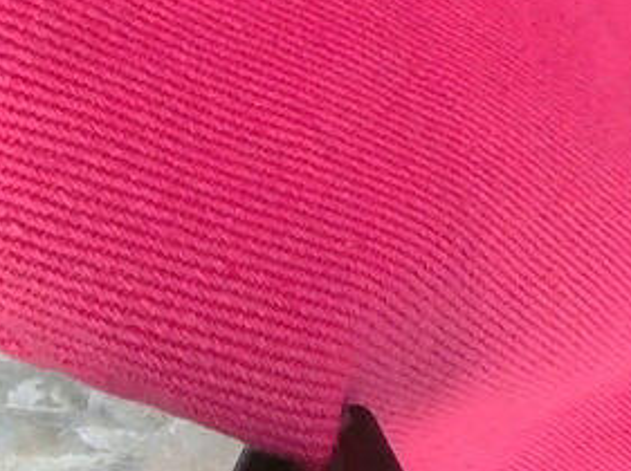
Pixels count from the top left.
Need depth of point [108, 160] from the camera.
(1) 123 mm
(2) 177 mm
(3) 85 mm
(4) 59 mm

3

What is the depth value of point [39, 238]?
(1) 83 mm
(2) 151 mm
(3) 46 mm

1

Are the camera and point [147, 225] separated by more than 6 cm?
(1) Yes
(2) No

1

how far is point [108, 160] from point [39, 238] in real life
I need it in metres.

0.010 m

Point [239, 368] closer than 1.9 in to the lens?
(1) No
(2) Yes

1

